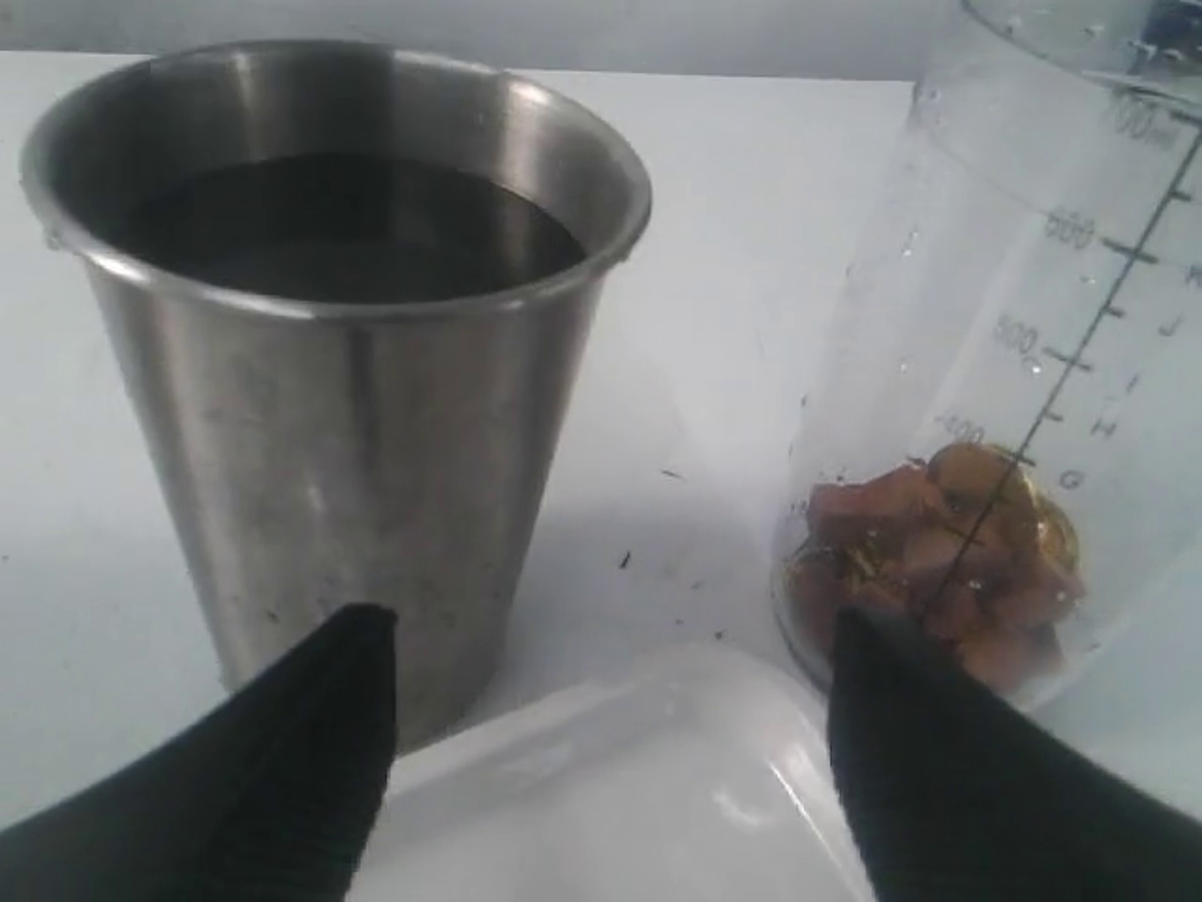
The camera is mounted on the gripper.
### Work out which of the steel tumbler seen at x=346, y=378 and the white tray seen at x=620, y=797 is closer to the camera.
Pretty sure it's the steel tumbler.

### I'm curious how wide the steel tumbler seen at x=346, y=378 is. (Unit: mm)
roughly 74 mm

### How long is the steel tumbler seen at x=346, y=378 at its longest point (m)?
Roughly 0.104 m at its longest.

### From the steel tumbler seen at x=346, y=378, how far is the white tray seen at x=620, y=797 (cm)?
Straight line: 11.9 cm.

